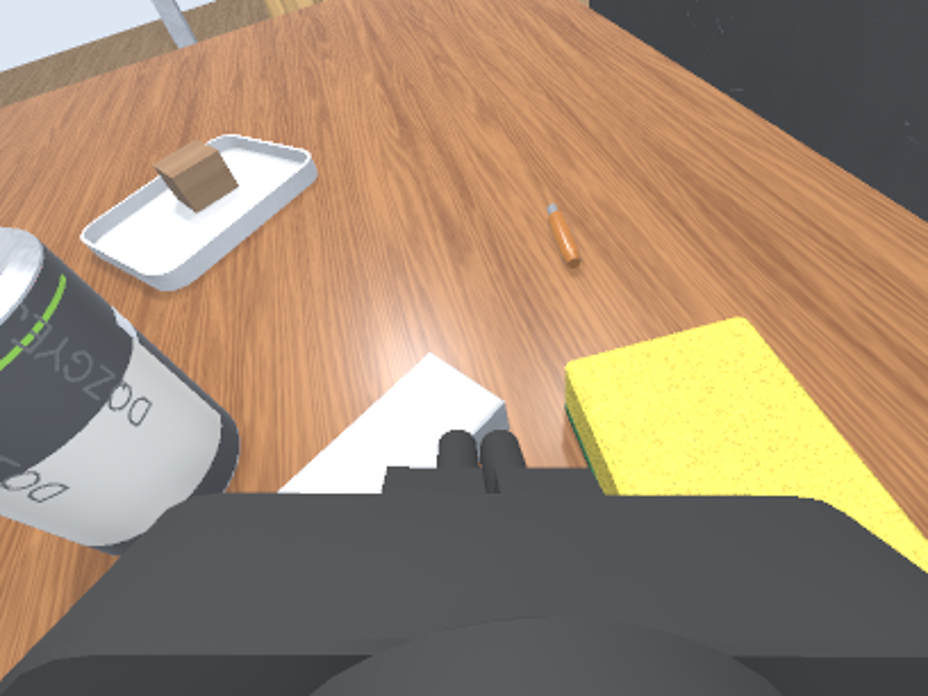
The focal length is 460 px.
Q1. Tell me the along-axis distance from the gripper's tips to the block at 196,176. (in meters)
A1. 0.233

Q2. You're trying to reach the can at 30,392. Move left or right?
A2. left

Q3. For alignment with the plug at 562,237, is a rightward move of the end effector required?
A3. yes

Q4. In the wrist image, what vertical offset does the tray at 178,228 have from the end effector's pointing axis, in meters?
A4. up 0.061

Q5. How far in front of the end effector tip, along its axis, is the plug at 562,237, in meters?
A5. 0.125

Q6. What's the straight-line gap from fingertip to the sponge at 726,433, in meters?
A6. 0.076

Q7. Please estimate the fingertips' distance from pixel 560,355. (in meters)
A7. 0.086

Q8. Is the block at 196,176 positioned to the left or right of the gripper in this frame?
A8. left

